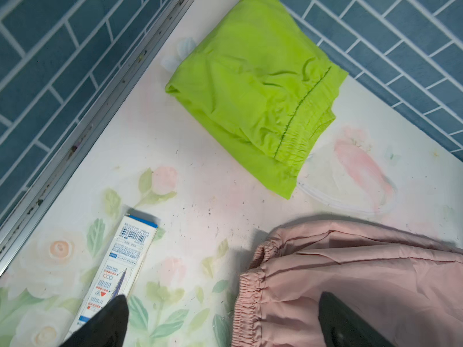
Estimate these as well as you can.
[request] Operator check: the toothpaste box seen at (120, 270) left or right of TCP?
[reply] The side of the gripper that the toothpaste box seen at (120, 270) is on is the left.
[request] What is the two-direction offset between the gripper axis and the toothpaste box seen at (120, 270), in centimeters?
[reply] To line the gripper up with the toothpaste box seen at (120, 270) in its own frame, it should move 13.5 cm left and 12.2 cm down.
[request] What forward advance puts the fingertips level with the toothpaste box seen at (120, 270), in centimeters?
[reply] The approach-axis offset between the TCP and the toothpaste box seen at (120, 270) is 12.7 cm.
